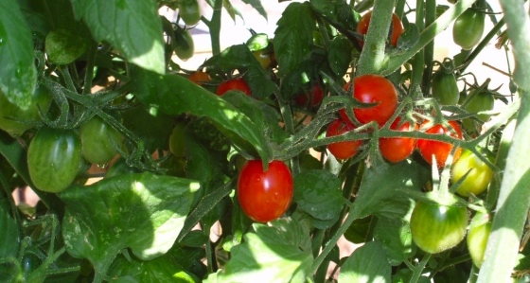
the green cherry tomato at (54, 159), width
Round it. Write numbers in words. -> One inch
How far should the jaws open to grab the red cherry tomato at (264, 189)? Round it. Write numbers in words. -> One inch
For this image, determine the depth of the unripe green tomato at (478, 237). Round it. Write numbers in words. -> Nineteen inches
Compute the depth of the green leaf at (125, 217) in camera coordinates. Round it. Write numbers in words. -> Nineteen inches
